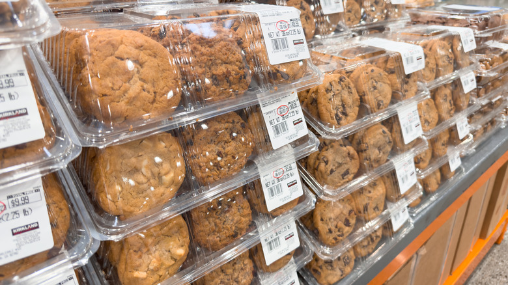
Question: What's the 3D distance the plastic clamshell container seen at (x=172, y=58) to the round cookie seen at (x=124, y=76) (centimeters)? A rough figure will do. Use a full sentence.
Answer: A straight line from the plastic clamshell container seen at (x=172, y=58) to the round cookie seen at (x=124, y=76) would be 6 centimetres long.

Question: For my lab report, what is the width of the round cookie seen at (x=124, y=76) (centimeters)? A rough figure will do. Use a full sentence.
Answer: In reality, the round cookie seen at (x=124, y=76) is 11 centimetres wide.

Question: depth of the plastic clamshell container seen at (x=172, y=58)
Give it in centimeters. A rough figure will do. Use a full sentence.
Answer: From the lens, the plastic clamshell container seen at (x=172, y=58) is about 46 centimetres away.

